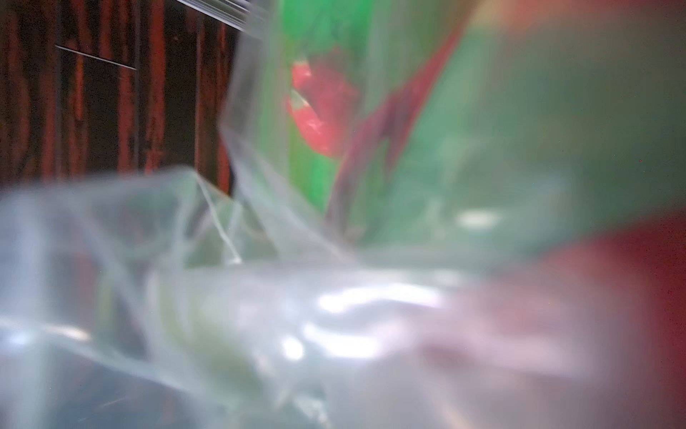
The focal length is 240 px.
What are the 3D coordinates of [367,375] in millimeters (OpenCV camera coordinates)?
(6, 46, 73)

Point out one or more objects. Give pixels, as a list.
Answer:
- dragon fruit [631, 282]

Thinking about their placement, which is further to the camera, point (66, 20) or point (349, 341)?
point (66, 20)

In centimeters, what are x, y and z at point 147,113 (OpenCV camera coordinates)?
(-45.7, -20.9, 54.4)

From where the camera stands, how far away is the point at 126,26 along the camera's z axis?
20.31 inches

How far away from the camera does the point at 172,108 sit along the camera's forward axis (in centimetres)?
57.2

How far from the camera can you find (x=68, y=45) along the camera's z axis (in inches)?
18.40

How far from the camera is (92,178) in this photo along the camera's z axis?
19.53 inches

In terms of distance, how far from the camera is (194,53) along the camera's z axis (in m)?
0.593

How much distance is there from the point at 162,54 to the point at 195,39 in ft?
0.285

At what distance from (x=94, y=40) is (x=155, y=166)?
0.808ft

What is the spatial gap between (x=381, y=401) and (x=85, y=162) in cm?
69.4

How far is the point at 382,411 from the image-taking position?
0.341 feet

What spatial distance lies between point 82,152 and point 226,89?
32.9cm

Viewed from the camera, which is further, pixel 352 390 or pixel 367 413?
pixel 352 390

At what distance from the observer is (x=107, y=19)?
497mm

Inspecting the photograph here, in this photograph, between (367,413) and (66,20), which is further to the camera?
(66,20)

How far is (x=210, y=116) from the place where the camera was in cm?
62.2
